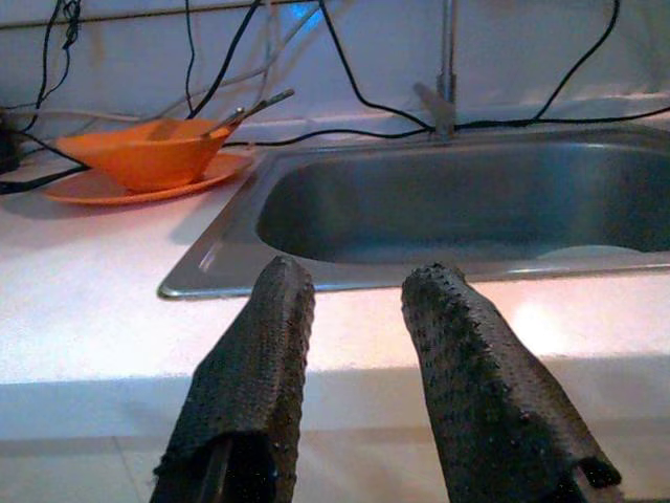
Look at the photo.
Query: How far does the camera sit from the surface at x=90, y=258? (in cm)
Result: The distance from the camera to the surface at x=90, y=258 comes out to 32.6 cm.
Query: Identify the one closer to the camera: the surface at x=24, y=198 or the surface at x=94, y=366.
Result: Comparing the surface at x=24, y=198 and the surface at x=94, y=366, the smaller distance from the camera belongs to the surface at x=94, y=366.
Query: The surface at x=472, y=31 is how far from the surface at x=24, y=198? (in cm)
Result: Going straight from the surface at x=24, y=198 to the surface at x=472, y=31 covers 62.8 cm.
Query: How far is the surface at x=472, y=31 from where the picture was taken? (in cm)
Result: In camera coordinates, the surface at x=472, y=31 has a depth of 59.7 cm.
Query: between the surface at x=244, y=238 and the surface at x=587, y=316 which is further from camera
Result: Depth comparison of the surface at x=244, y=238 and the surface at x=587, y=316: the farther is the surface at x=244, y=238.
